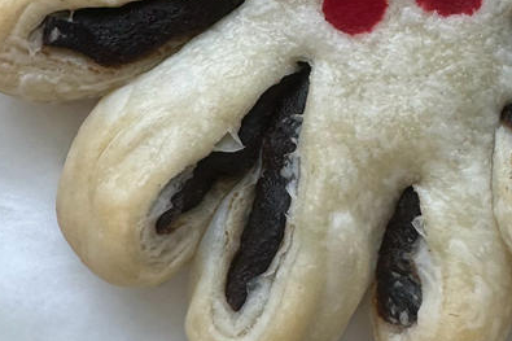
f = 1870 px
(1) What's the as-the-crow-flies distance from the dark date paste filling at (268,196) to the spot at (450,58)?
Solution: 24 millimeters
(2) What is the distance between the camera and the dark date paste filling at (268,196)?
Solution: 199 millimeters
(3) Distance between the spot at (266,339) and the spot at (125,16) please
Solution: 38 millimeters
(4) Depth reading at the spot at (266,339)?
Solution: 195 millimeters
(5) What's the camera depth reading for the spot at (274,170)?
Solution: 200 millimeters
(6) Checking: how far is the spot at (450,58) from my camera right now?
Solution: 198 millimeters
